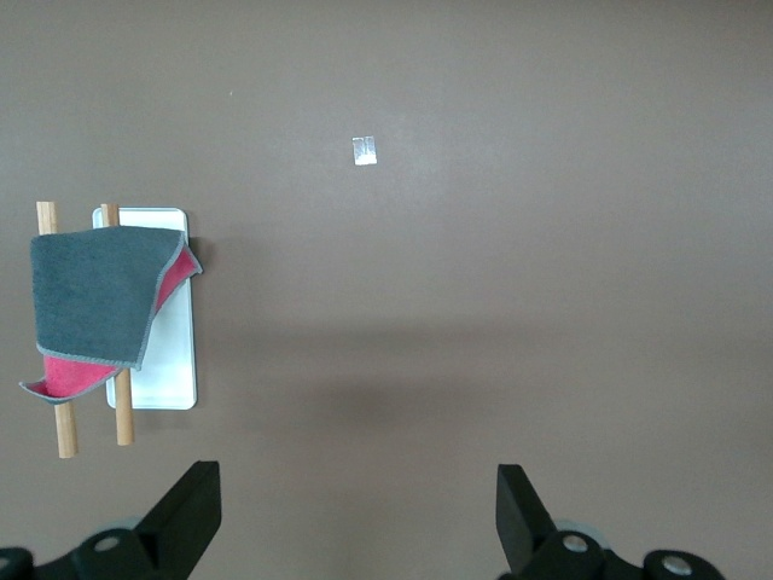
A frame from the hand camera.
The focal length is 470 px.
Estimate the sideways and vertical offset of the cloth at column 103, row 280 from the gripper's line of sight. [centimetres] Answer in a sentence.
You point straight at the cloth at column 103, row 280 after moving 25.7 cm left and 5.2 cm up.
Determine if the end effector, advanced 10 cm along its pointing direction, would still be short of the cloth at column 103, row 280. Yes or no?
Yes.
